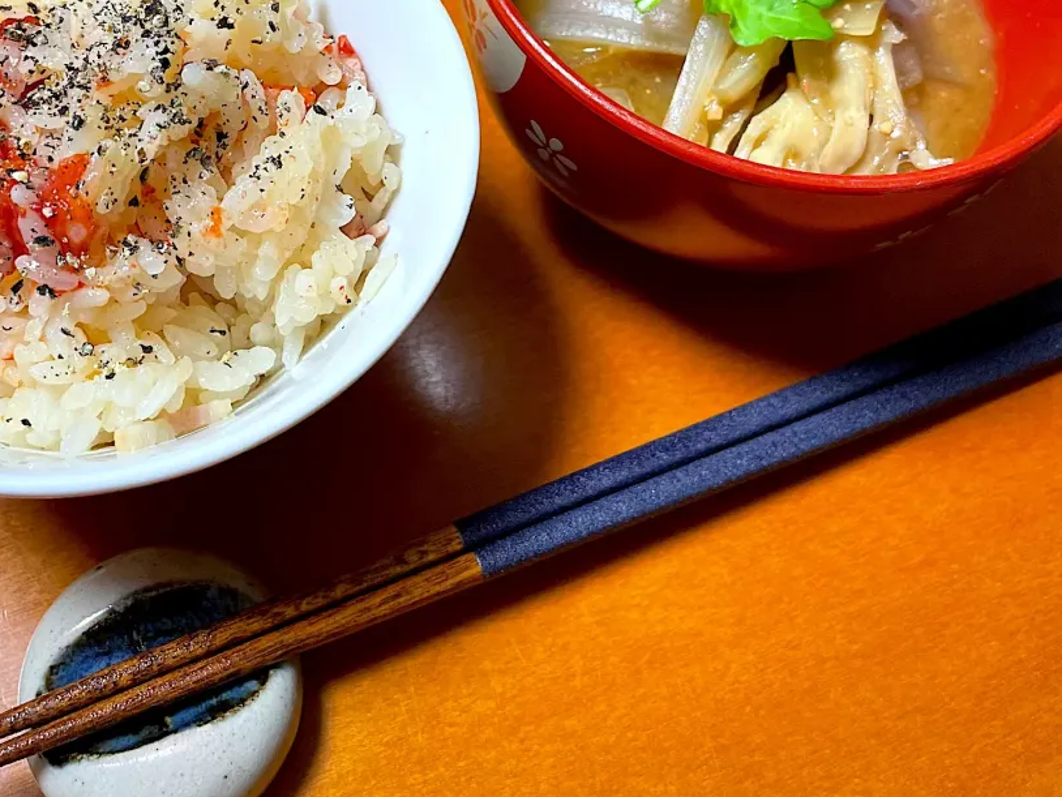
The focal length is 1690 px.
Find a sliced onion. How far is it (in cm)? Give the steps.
Pixel: (617, 18)
Opposite edges: (538, 12), (696, 26)
Apparent size = √((696 - 538)² + (26 - 12)²) = 159 px
Actual size ≈ 2.9 cm
Depth = focal length · actual size / apparent size = 1690 · 2.9 / 159 = 30.8 cm
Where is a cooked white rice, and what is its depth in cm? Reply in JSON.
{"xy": [154, 187], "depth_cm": 27.3}
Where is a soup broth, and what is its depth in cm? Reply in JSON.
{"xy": [652, 77], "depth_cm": 30.3}
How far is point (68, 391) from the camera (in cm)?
25.8
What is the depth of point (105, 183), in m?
0.266
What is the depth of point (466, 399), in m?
0.304
